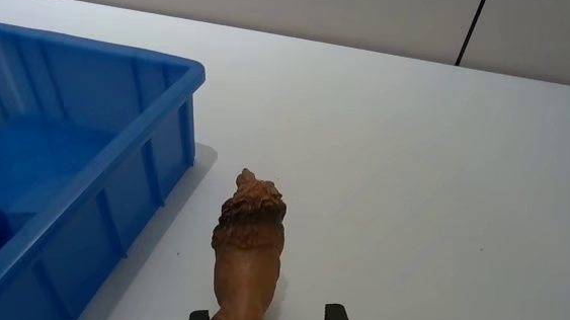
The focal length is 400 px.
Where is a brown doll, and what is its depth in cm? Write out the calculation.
Position in the image: (248, 240)
Edges: (215, 290), (271, 298)
Apparent size = √((271 - 215)² + (298 - 290)²) = 57 px
True size ≈ 2.5 cm
Distance = focal length × true size / apparent size = 400 × 2.5 / 57 = 17.5 cm
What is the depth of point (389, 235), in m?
0.27
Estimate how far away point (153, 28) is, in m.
0.48
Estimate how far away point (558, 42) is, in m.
0.42
